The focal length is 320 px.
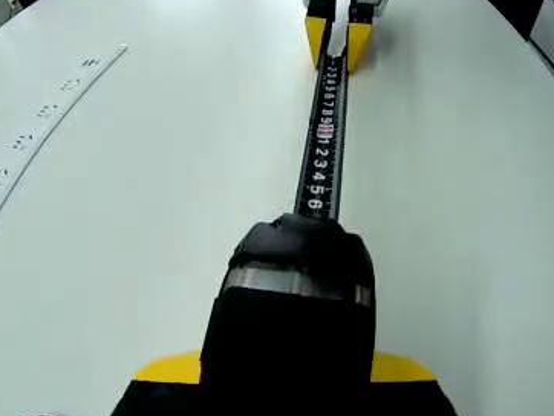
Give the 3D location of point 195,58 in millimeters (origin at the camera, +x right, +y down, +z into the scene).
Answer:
(-84, -148, 292)

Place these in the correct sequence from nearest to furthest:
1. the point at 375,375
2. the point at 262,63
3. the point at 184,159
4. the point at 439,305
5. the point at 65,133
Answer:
1. the point at 375,375
2. the point at 439,305
3. the point at 184,159
4. the point at 65,133
5. the point at 262,63

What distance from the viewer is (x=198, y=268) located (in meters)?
0.169

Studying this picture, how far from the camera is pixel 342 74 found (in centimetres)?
26.1

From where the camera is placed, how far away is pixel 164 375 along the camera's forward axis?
87 millimetres

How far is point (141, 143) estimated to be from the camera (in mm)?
225

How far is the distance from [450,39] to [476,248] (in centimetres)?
32.4

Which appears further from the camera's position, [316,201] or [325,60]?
[325,60]

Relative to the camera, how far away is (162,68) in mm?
285

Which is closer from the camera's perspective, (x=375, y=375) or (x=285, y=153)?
(x=375, y=375)

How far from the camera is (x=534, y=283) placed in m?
0.157

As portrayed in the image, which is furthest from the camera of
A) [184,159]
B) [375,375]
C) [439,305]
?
[184,159]

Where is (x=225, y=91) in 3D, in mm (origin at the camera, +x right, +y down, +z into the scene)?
(-44, -98, 258)

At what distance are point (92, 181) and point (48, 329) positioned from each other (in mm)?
108

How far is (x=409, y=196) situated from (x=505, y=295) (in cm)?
9.1

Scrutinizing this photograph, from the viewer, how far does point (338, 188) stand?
0.638 ft

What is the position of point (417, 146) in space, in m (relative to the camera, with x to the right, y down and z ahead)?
(0.104, -0.047, 0.222)

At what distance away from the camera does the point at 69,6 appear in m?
0.476

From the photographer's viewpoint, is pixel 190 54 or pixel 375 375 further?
pixel 190 54

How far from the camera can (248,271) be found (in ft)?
0.262

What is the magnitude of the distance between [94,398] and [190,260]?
0.315 ft

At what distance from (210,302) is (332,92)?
7.23 inches

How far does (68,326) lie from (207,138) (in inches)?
6.17
